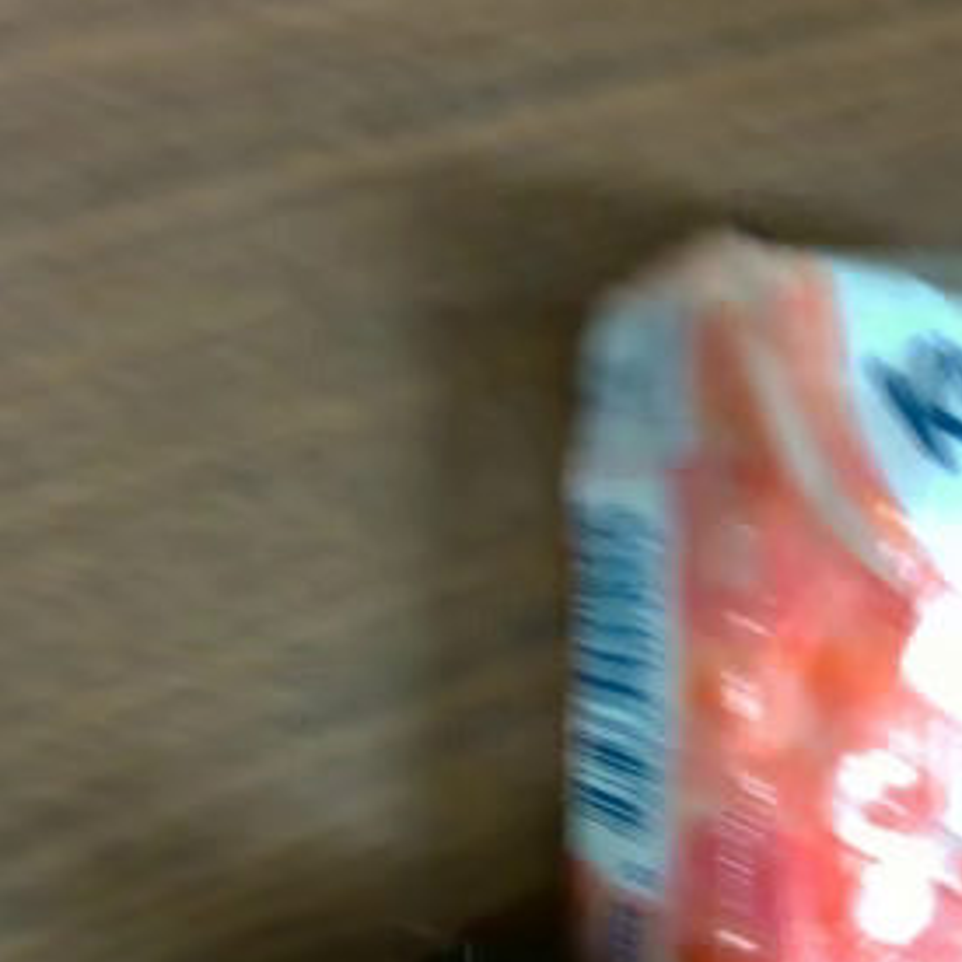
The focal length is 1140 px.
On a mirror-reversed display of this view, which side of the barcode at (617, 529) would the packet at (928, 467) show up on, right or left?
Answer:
Left
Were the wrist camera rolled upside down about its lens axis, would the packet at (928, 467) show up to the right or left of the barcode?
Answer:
Left
